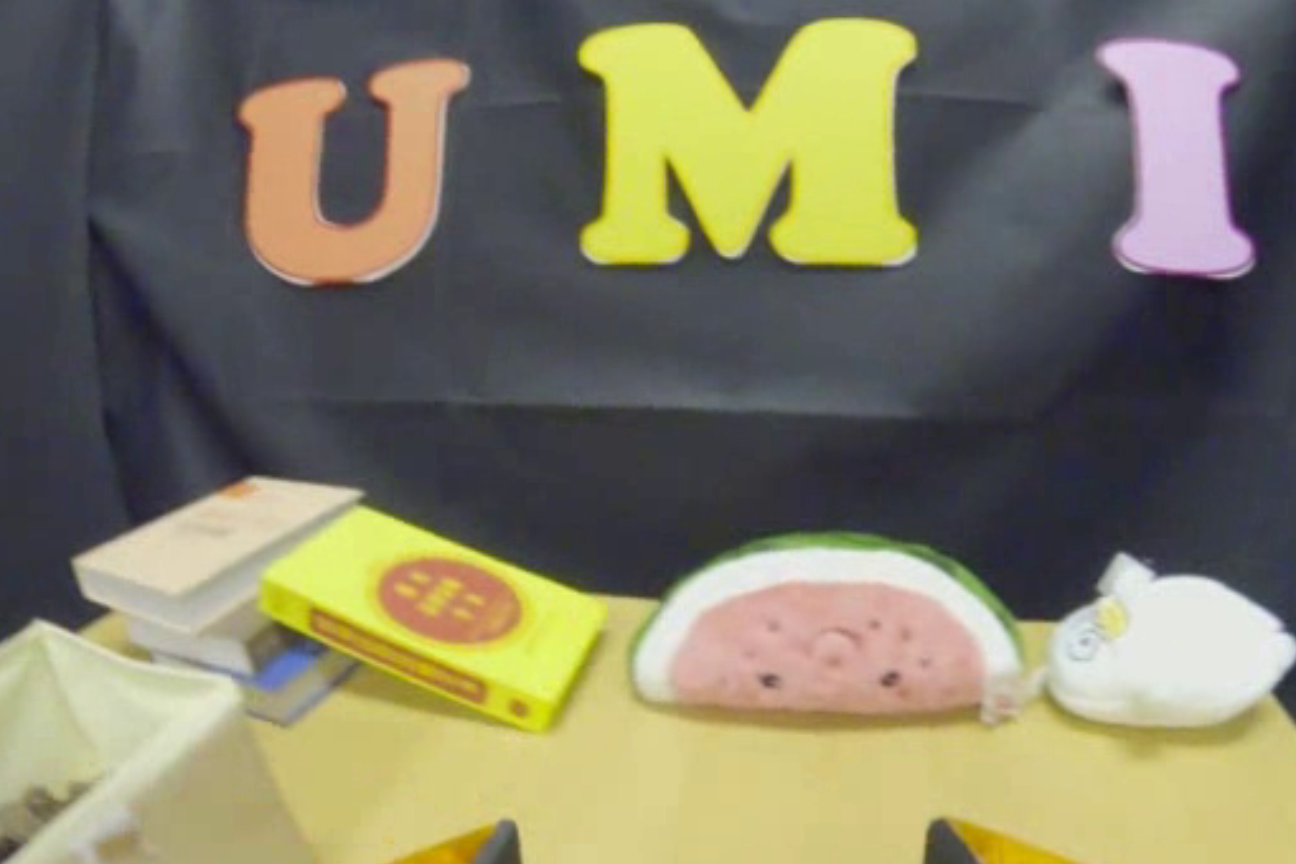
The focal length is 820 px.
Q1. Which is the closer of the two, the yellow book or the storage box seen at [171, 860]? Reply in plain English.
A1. Measured from the camera, the closer of the yellow book and the storage box seen at [171, 860] is the storage box.

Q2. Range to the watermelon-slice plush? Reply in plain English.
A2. Measured from the camera, the watermelon-slice plush is 23.3in away.

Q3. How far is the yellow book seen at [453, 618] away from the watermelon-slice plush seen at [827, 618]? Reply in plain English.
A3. The actual distance between the yellow book seen at [453, 618] and the watermelon-slice plush seen at [827, 618] is close to 11.7in.

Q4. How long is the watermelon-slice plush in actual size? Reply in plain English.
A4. The object referred to as the watermelon-slice plush is roughly 11.1in long.

